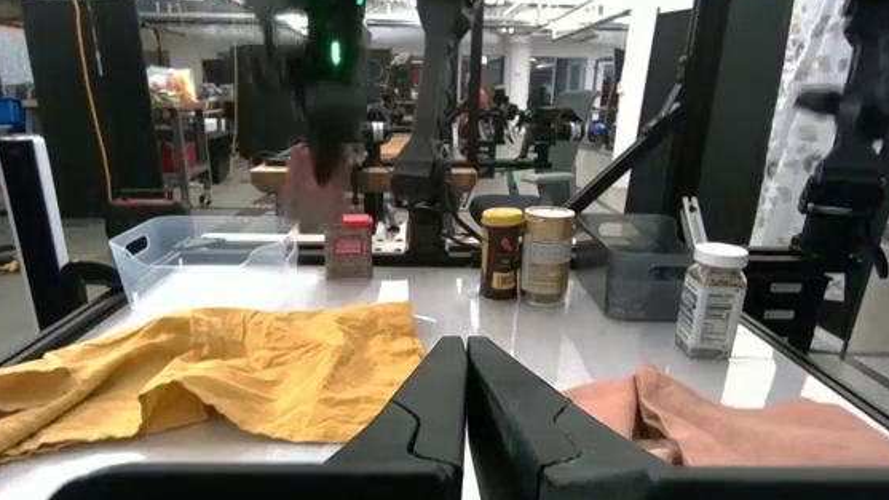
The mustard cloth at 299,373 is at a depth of 46 centimetres.
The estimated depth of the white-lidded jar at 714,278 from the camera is 48 centimetres.
